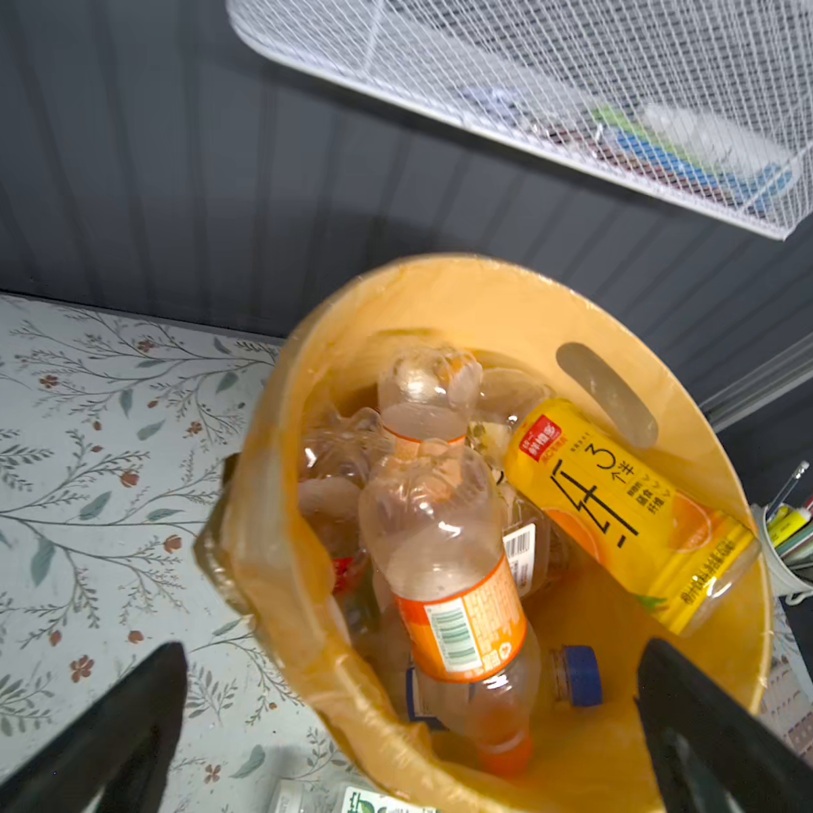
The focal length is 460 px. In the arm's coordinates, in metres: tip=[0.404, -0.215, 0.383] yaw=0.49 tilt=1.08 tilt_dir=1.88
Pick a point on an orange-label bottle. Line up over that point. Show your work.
Orange-label bottle: at (669, 546)
Going straight down, the gripper lands at: (337, 694)
Offset right in the picture ≈ 0.157 m
Offset up in the picture ≈ 0.058 m
Picture right, in the arm's axes = (cos(yaw), sin(yaw)) = (cos(0.49), sin(0.49)) = (0.882, 0.471)
Picture up, in the arm's axes = (-sin(yaw), cos(yaw)) = (-0.471, 0.882)
Move = offset right * picture right + offset up * picture up = 0.157 * (0.882, 0.471) + 0.058 * (-0.471, 0.882) = (0.111, 0.125) m
Target = tip + move = (0.404, -0.215) + (0.111, 0.125) = (0.515, -0.090) m
Distance to move = sqrt(0.111^2 + 0.125^2) = 0.167 m
Lined up before moving (within 0.02 m)? 0.167 >= 0.02, so no
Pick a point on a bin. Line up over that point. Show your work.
Bin: at (480, 303)
Going straight down, the gripper lands at: (337, 694)
Offset right in the picture ≈ 0.084 m
Offset up in the picture ≈ 0.213 m
Picture right, in the arm's axes = (cos(yaw), sin(yaw)) = (cos(0.49), sin(0.49)) = (0.882, 0.471)
Picture up, in the arm's axes = (-sin(yaw), cos(yaw)) = (-0.471, 0.882)
Move = offset right * picture right + offset up * picture up = 0.084 * (0.882, 0.471) + 0.213 * (-0.471, 0.882) = (-0.026, 0.227) m
Target = tip + move = (0.404, -0.215) + (-0.026, 0.227) = (0.378, 0.012) m
Distance to move = sqrt((-0.026)^2 + 0.227^2) = 0.228 m
Lined up before moving (within 0.02 m)? 0.228 >= 0.02, so no
